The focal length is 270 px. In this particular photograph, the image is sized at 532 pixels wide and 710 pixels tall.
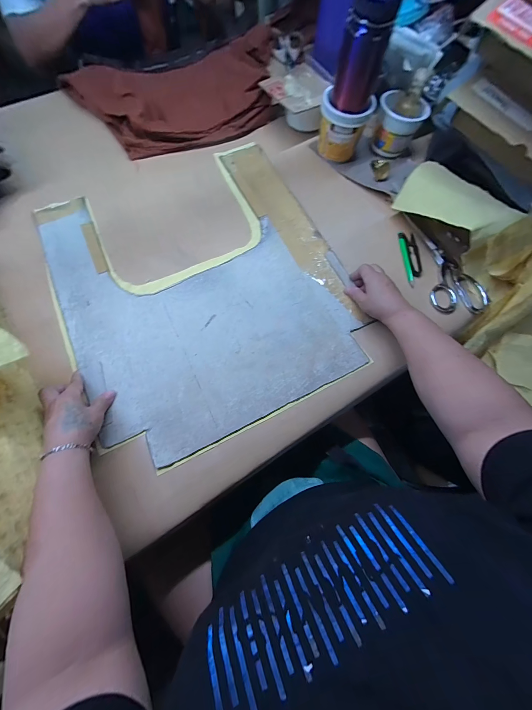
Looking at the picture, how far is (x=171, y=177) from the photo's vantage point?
550 mm

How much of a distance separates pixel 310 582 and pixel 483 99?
60.5cm

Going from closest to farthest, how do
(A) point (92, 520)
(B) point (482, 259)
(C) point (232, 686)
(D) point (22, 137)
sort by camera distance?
(C) point (232, 686) → (A) point (92, 520) → (B) point (482, 259) → (D) point (22, 137)

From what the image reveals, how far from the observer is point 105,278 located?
0.457 meters

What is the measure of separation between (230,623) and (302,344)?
32.8 centimetres

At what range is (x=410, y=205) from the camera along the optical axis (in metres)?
0.475

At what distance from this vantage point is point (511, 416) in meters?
0.274

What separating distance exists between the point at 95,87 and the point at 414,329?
0.804 meters

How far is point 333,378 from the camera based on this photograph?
41.5cm

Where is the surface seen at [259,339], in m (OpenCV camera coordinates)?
(-0.011, -0.025, 0.435)

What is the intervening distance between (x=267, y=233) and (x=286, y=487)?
1.413 feet

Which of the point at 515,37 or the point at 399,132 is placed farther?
the point at 399,132

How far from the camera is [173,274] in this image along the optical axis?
470 millimetres

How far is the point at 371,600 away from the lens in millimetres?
177

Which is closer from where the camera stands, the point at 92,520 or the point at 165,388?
the point at 92,520

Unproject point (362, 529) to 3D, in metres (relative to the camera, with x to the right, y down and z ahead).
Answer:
(0.073, 0.132, 0.206)

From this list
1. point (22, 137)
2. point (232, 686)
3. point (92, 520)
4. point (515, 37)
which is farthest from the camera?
point (22, 137)

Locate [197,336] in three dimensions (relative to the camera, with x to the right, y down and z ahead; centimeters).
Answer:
(-10.8, -2.9, 43.1)

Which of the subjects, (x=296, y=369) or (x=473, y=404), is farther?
(x=296, y=369)

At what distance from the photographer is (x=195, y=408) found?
0.395 metres

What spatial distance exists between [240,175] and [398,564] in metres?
0.634

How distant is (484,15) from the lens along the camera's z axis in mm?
327

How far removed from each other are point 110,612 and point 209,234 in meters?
0.523
